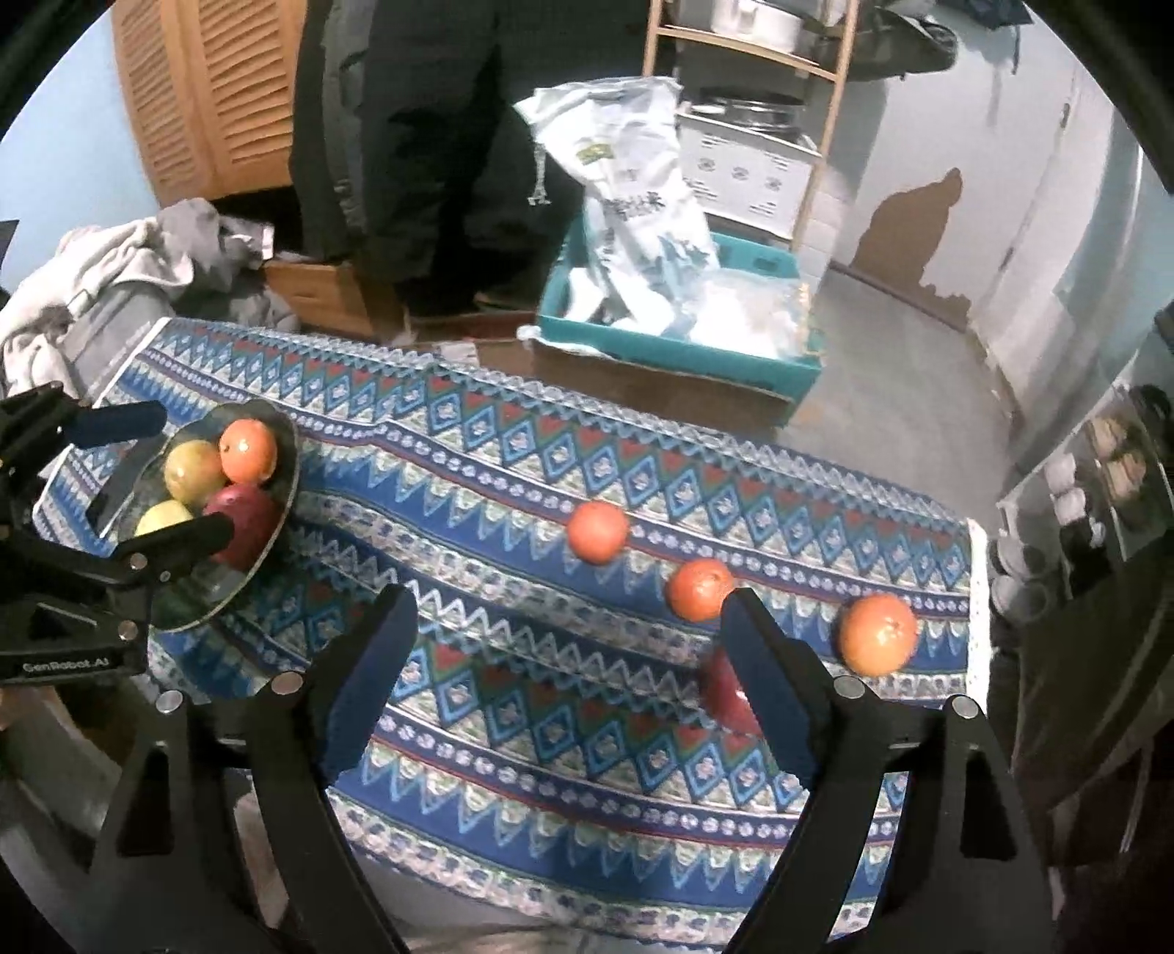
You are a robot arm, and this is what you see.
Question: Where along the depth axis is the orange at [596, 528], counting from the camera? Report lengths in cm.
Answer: I'd say 31 centimeters.

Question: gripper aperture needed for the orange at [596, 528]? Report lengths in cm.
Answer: Something like 4 centimeters.

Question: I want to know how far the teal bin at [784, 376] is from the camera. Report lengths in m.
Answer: I'd say 0.48 meters.

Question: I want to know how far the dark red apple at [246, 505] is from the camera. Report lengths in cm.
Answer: About 29 centimeters from the camera.

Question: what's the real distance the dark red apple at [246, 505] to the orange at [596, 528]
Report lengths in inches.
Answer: I'd say 11 inches.

